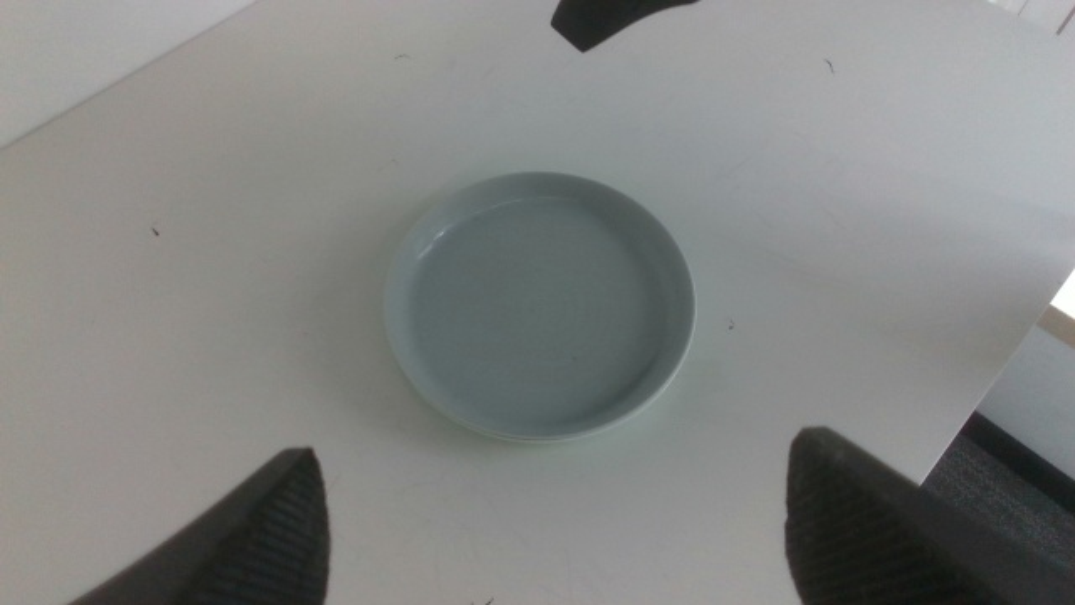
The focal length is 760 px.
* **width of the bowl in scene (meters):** 0.191
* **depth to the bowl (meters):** 0.486
